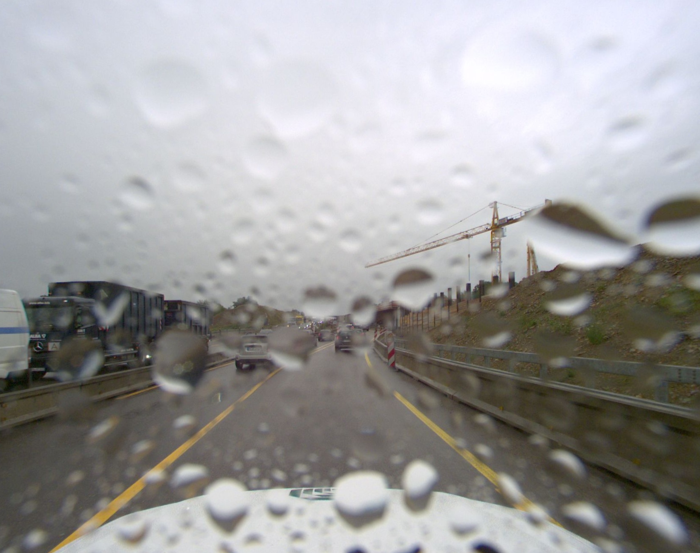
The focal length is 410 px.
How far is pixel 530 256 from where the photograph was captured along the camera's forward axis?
67.6 meters

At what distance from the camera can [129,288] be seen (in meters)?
17.2

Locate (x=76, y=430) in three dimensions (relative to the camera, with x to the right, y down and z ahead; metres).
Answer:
(-4.61, 2.54, 6.30)

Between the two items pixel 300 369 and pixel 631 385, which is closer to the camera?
pixel 631 385

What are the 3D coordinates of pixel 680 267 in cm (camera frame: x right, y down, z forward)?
(1075, -17, 1470)

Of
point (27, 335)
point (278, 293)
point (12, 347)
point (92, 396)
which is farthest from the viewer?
point (278, 293)

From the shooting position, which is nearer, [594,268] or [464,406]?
[464,406]

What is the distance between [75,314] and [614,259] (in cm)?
2387

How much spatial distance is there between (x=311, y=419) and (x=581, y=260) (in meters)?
21.2

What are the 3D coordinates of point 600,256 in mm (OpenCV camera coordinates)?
(12654, -803, 22614)

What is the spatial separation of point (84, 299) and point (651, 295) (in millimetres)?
20164

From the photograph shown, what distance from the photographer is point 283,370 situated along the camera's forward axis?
16878 millimetres

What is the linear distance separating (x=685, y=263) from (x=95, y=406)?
18.0m

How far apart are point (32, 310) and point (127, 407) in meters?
2.80

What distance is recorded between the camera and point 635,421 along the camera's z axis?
4.23m

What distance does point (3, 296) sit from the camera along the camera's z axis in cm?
745

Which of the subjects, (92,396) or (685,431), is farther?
(92,396)

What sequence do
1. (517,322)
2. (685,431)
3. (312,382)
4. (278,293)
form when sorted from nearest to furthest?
(685,431) → (312,382) → (517,322) → (278,293)

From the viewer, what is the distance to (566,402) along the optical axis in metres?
5.40

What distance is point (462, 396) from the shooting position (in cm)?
878

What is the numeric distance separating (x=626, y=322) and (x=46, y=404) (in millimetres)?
15304

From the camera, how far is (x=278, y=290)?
123 ft

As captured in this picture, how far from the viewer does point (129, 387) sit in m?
10.5
